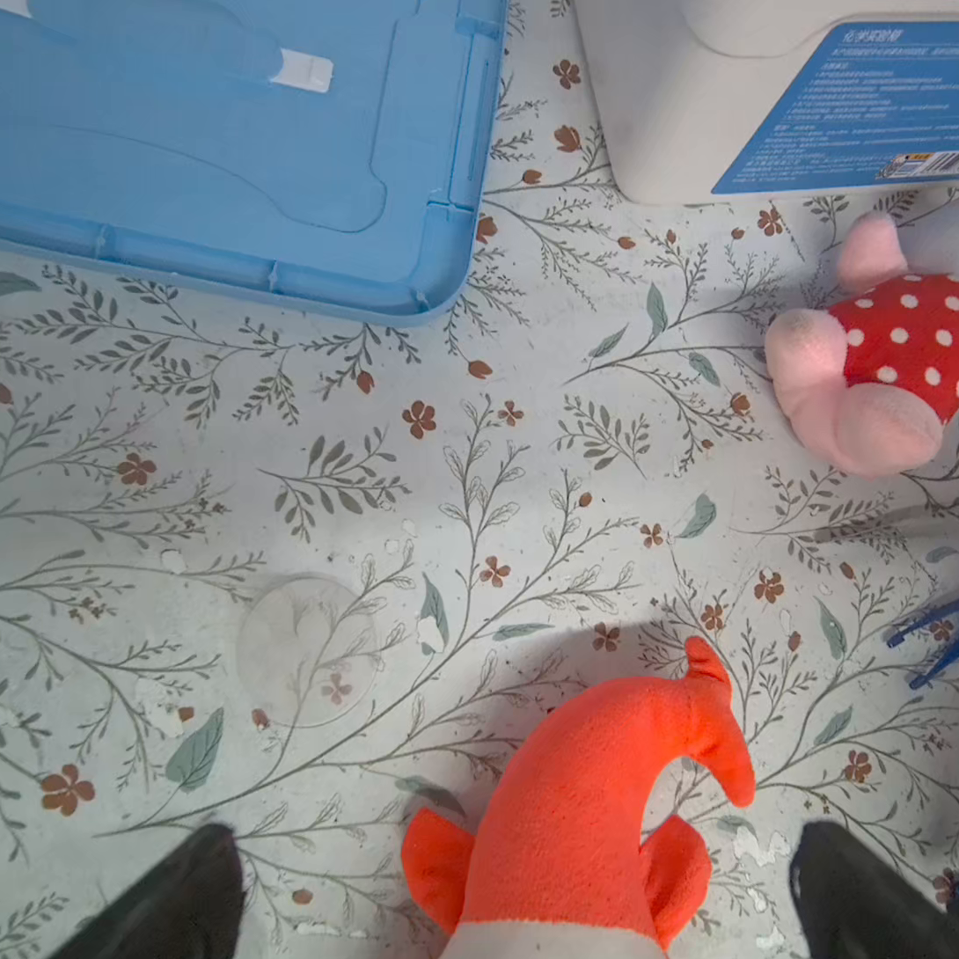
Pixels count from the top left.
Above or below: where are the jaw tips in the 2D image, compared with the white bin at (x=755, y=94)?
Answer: below
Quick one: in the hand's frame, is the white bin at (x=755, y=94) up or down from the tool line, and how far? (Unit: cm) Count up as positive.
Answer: 12.7
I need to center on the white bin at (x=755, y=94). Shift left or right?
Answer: right
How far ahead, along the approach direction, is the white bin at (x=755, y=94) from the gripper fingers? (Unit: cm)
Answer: 24.2
